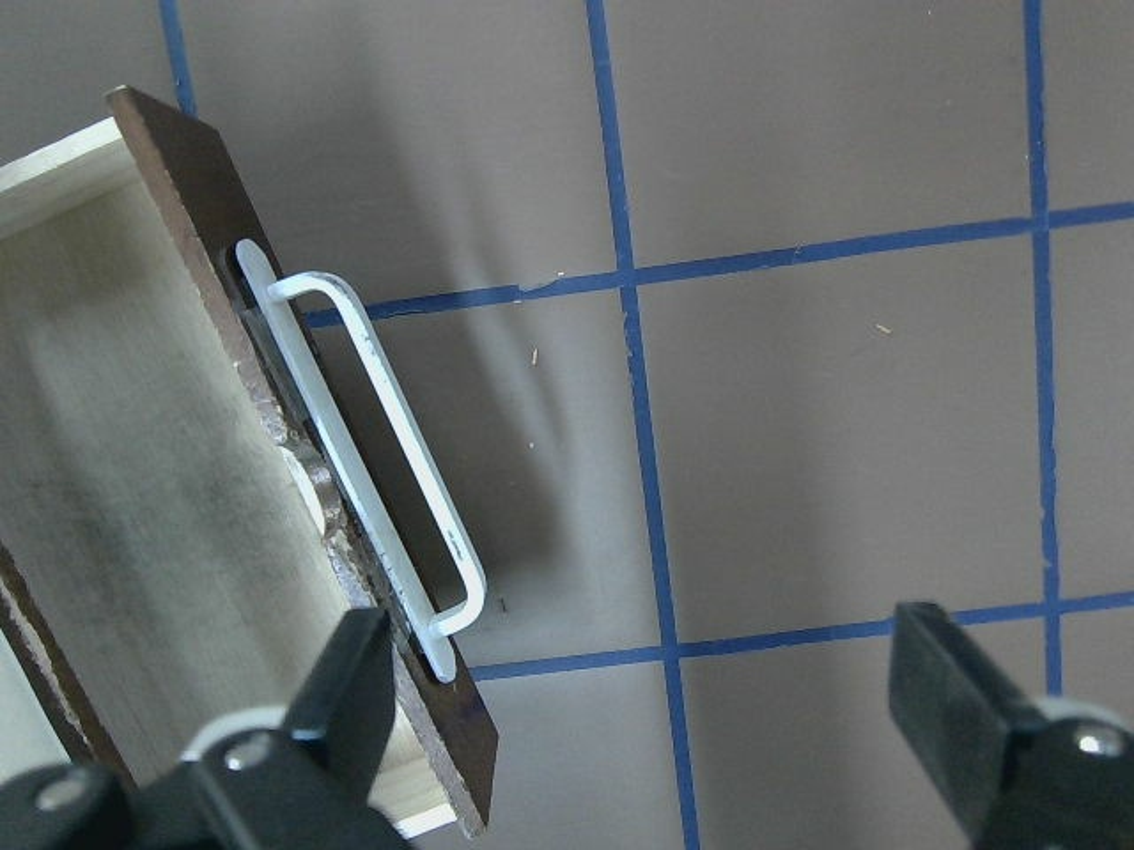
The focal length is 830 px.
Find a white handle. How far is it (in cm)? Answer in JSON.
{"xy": [273, 293], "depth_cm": 33.0}
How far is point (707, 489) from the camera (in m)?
0.50
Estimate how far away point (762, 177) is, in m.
0.47
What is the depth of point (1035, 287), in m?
0.48
